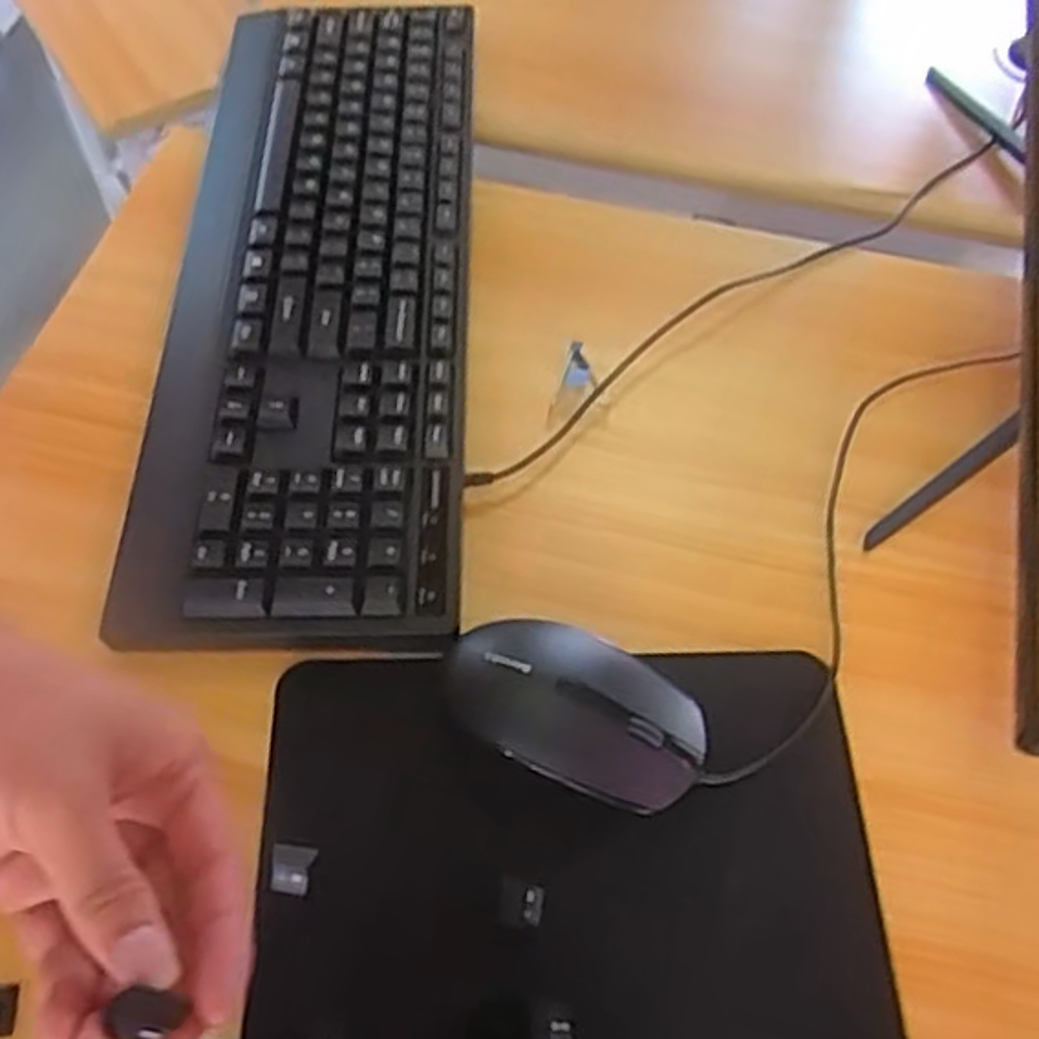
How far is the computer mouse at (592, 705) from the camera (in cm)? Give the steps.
Edge pixels: (454, 644), (702, 777)
Real size ~ 11.5 cm
Apparent size = sqrt((702 - 454)**2 + (777 - 644)**2) = 281 px
Focal length ~ 1050 px
Distance from the camera = focal length * real size / apparent size = 1050 * 11.5 / 281 = 43.0 cm
